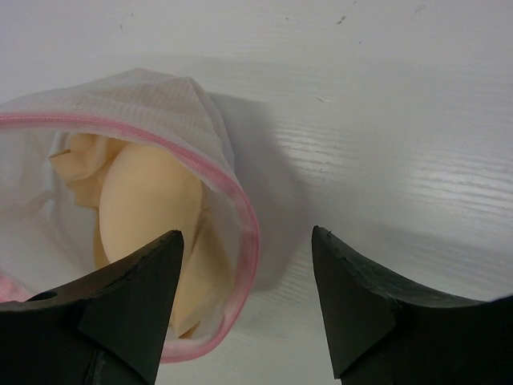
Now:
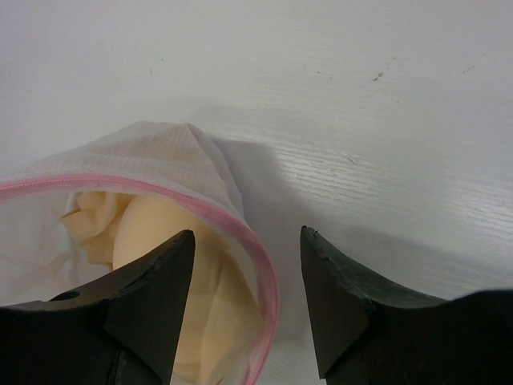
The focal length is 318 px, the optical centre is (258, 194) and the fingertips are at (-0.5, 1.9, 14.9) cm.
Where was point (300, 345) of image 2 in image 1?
[276, 293]
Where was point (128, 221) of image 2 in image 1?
[119, 168]
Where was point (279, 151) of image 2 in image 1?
[270, 110]
